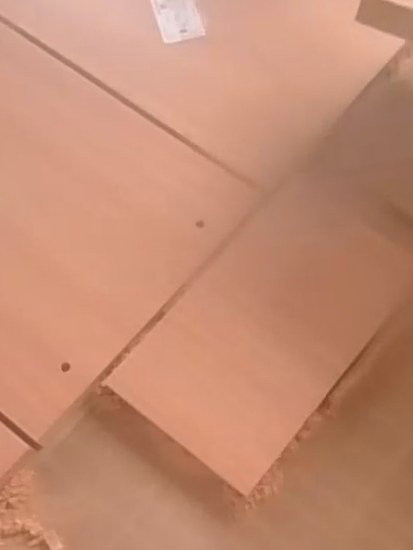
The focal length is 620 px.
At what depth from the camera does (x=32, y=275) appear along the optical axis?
50.4 centimetres

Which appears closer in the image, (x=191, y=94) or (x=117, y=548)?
(x=117, y=548)

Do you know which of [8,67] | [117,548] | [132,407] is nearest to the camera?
[117,548]

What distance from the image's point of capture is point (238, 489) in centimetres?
42.8

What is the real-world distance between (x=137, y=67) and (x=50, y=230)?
0.194 metres

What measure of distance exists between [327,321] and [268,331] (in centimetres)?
4.7

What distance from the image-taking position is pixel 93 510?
1.408 feet

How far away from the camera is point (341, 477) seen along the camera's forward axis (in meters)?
0.432

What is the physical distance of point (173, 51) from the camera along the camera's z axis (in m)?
0.626

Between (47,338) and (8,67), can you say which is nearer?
(47,338)

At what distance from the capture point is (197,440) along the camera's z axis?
1.462 ft

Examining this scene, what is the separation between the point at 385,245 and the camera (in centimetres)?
50.3

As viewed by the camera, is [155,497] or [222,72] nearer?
[155,497]

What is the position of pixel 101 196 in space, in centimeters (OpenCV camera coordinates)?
(-8.5, -6.1, 52.8)

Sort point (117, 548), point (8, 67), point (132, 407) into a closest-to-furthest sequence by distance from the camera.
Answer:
point (117, 548), point (132, 407), point (8, 67)

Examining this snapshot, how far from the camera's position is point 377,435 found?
444 mm

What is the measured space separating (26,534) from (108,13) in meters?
0.482

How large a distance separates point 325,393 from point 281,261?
113 millimetres

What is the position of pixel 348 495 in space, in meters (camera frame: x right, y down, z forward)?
(0.104, 0.161, 0.427)

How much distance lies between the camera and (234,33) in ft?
2.071

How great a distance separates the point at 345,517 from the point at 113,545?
16.7 centimetres

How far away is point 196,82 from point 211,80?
0.57 inches

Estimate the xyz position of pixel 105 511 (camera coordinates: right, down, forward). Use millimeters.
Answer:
(-73, 171, 428)
